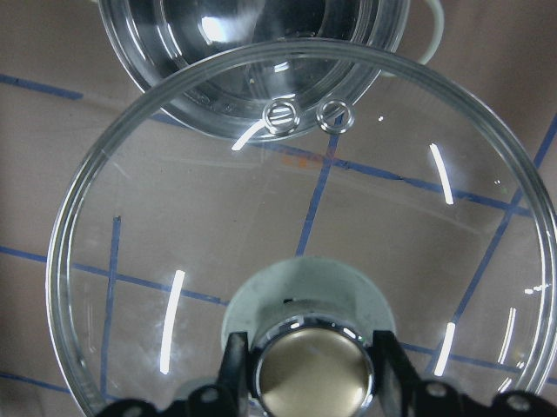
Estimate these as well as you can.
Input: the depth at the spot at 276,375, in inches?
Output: Roughly 5.4 in.
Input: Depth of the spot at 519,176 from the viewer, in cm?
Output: Close to 19.3 cm.
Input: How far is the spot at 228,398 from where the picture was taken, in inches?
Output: Maybe 4.3 in.
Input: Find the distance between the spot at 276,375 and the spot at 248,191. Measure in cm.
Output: They're about 34.4 cm apart.
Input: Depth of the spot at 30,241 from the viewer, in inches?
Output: Around 22.0 in.
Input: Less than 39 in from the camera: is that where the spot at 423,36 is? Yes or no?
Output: Yes.
